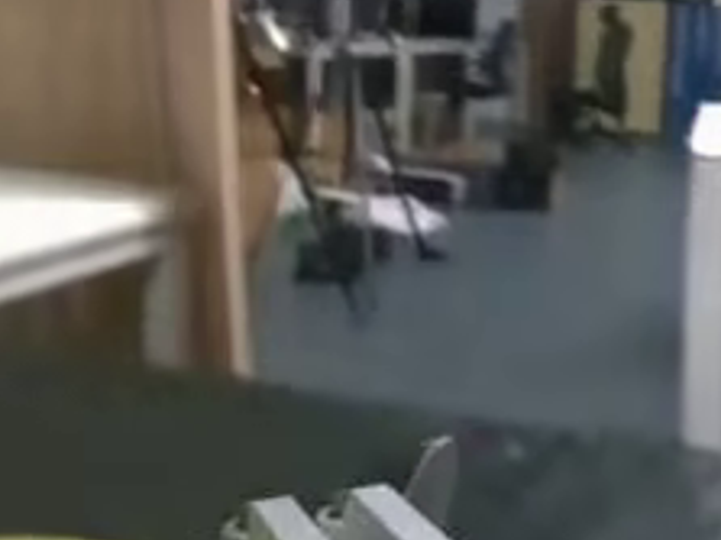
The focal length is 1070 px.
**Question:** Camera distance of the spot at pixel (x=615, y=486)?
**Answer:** about 44.0 centimetres

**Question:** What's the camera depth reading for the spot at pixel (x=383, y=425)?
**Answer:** about 50.0 centimetres

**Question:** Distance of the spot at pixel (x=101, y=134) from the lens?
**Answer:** about 144.3 centimetres

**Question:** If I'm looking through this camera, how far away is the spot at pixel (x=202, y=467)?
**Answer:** about 46.9 centimetres

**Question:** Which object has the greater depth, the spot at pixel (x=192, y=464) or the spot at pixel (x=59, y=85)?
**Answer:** the spot at pixel (x=59, y=85)

